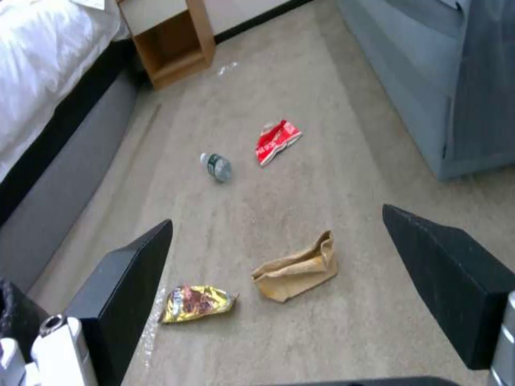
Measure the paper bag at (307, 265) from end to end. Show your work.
True size ~ 16.8 cm
Endpoints: (259, 291), (334, 251)
Apparent size = sqrt((334 - 259)**2 + (291 - 251)**2) = 85 px
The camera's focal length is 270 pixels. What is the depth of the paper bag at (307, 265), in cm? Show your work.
Depth = focal length * true size / apparent size = 270 * 16.8 / 85 = 53.4 cm
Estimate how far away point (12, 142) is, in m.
0.850
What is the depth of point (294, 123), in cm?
96.2
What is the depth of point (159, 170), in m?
1.099
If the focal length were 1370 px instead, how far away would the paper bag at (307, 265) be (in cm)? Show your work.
Depth = focal length * true size / apparent size = 1370 * 16.8 / 85 = 270.8 cm
